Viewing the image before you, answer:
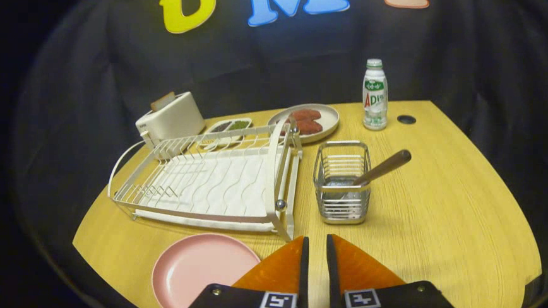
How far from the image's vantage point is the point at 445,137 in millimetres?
373

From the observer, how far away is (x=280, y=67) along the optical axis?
2.223 feet

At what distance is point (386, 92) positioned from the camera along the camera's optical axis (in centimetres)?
42.1

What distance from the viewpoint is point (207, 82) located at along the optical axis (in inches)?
30.59

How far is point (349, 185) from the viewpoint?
0.324 m

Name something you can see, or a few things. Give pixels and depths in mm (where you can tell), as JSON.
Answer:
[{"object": "spoon", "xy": [383, 166], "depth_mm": 180}, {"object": "small metal wire basket", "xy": [341, 181]}, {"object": "white wire dish rack", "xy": [210, 181]}, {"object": "pink plate", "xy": [198, 268], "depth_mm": 259}, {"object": "white toaster", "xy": [170, 117], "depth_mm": 591}, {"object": "drink bottle", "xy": [376, 95], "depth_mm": 419}]

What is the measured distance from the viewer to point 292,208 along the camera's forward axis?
1.092ft

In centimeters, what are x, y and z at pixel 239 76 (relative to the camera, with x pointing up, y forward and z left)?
(33.7, 73.5, 14.6)

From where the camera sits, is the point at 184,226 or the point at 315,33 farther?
the point at 315,33

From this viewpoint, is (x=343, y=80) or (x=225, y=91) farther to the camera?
(x=225, y=91)

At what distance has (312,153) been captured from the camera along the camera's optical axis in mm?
462

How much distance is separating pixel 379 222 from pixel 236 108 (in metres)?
0.725

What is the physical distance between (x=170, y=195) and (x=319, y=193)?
1.202 ft

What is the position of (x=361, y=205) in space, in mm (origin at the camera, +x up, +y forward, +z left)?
(-80, 252, -116)

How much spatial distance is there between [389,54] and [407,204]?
0.577 m

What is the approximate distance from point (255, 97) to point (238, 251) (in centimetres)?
65.2

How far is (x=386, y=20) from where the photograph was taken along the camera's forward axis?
0.462 meters

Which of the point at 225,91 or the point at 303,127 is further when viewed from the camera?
the point at 225,91
